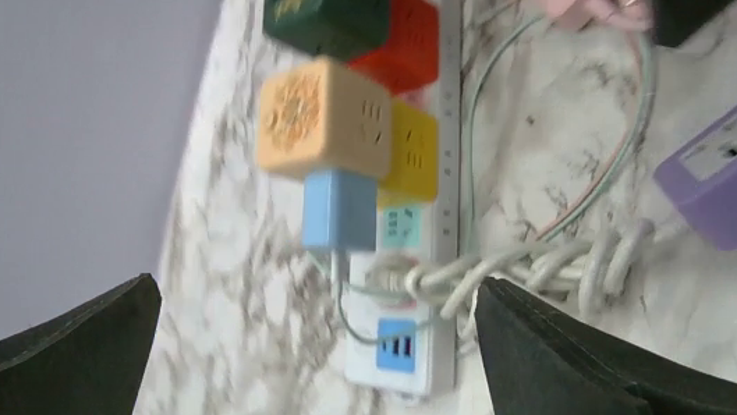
<question>gripper pushed 2 inches where it points... still short of the white power strip near (x=414, y=366)? Yes or no?</question>
<answer>Yes.</answer>
<question>I need the distance between the fingertips and the light blue plug near (x=340, y=197). (in inches) Just the number.</question>
<answer>5.8</answer>
<question>quick check: the white power strip near (x=414, y=366) left or right of the tool tip</question>
<answer>right</answer>
